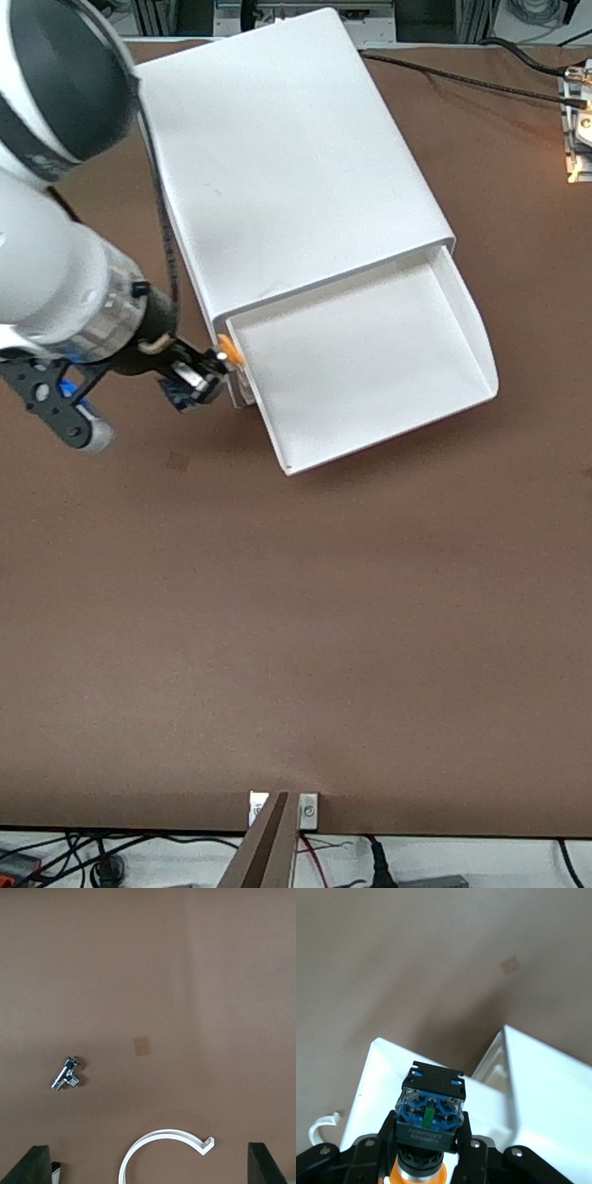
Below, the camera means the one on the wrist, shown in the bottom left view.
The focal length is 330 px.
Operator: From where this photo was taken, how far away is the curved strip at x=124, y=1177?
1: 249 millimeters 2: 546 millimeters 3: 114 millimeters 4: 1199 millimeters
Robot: 2
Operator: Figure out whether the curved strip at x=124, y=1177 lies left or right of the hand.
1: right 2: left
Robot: 2
